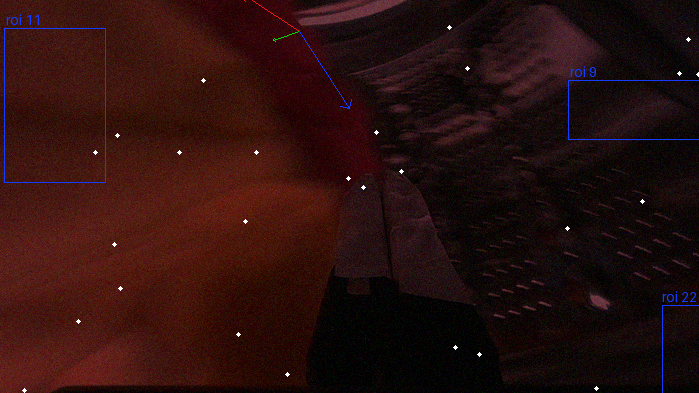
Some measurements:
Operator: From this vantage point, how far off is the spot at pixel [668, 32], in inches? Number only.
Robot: 8.5
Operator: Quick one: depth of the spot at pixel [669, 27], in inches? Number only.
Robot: 8.5
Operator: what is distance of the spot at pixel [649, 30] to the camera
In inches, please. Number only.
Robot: 9.0
